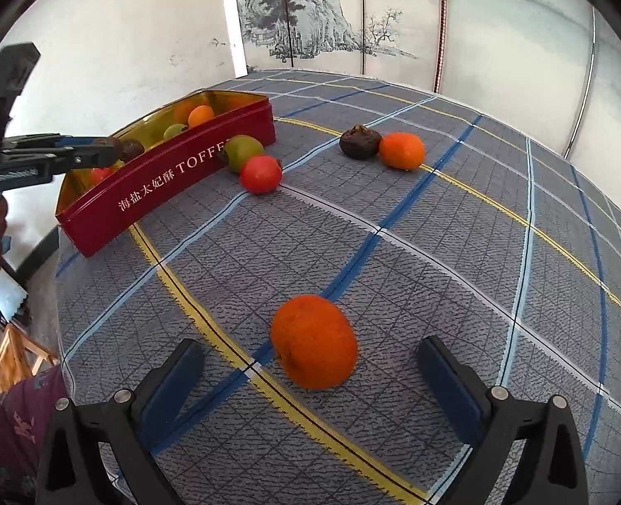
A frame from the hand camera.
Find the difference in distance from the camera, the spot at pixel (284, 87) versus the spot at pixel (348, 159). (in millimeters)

219 mm

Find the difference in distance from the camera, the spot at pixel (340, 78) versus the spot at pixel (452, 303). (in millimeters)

368 mm

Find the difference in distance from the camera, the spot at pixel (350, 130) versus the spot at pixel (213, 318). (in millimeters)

91 mm

